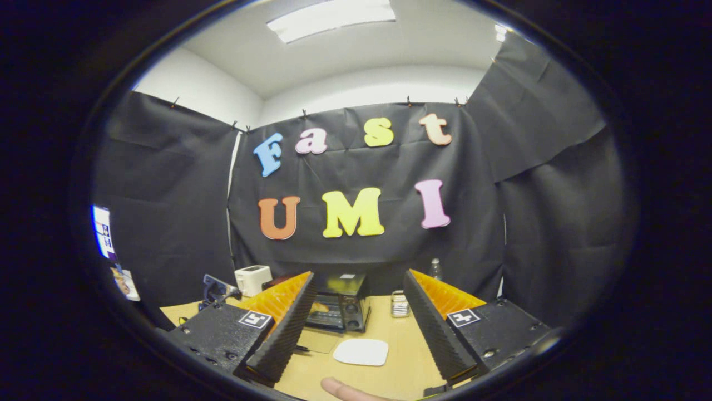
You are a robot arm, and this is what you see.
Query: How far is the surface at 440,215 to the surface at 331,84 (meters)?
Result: around 2.421 m
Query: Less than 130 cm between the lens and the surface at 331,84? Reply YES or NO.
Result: NO
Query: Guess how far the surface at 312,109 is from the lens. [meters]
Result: around 1.431 m
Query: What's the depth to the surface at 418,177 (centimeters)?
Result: around 102.7 cm
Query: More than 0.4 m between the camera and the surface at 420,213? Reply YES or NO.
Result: YES
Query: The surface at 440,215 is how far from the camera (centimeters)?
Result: around 91.7 cm
